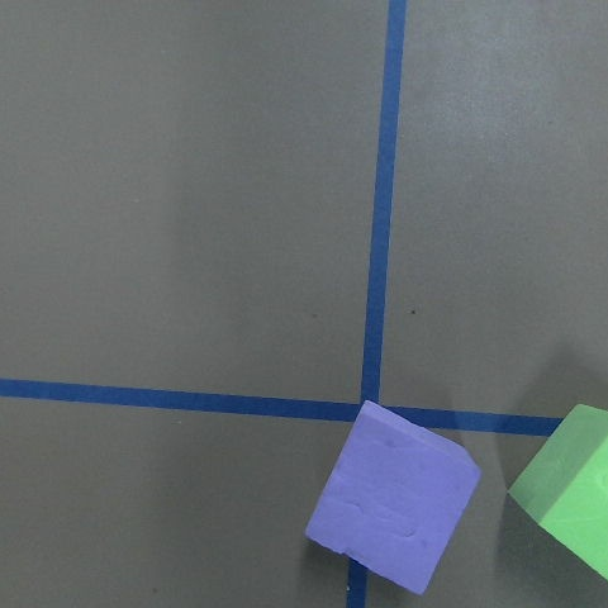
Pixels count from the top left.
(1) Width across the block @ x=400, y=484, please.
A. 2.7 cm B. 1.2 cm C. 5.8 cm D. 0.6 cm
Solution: C. 5.8 cm
